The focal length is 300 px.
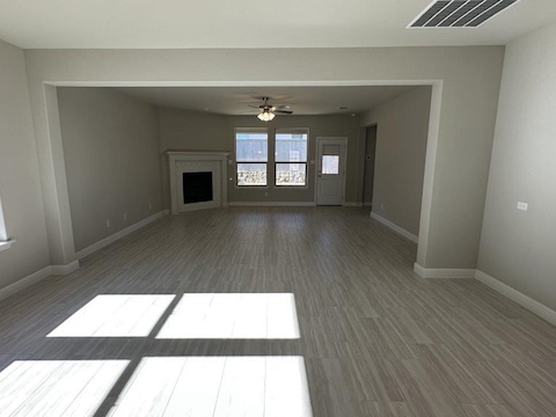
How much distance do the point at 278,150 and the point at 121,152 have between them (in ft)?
15.2

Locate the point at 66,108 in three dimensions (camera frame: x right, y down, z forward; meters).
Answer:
(-2.88, -1.36, 4.01)

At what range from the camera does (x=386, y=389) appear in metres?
2.01

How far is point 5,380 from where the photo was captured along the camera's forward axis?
1.99 metres

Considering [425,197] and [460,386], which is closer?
[460,386]

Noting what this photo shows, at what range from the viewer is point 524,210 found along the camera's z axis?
3.18 meters

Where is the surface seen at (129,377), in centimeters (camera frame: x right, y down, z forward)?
(-103, 116, 205)

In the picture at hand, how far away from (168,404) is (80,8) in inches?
121

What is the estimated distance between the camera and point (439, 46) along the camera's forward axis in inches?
135

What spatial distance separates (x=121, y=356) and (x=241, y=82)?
2994 mm

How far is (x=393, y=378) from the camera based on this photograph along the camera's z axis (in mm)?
2112

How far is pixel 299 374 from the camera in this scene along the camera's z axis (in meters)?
2.11

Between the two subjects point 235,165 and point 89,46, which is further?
point 235,165

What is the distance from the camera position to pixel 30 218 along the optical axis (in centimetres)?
342

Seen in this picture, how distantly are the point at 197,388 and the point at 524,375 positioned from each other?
88.2 inches

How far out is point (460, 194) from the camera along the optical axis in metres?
3.73

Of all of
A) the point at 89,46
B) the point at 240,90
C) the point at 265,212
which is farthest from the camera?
the point at 265,212

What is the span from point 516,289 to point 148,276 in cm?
416

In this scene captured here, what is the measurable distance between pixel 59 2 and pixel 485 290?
4979 mm

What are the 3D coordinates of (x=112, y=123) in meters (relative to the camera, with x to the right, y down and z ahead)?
(-2.90, -1.49, 5.21)

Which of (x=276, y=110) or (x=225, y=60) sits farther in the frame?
(x=276, y=110)

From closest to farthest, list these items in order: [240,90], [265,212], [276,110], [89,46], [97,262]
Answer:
[89,46]
[97,262]
[240,90]
[276,110]
[265,212]

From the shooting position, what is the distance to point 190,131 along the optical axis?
8176 mm
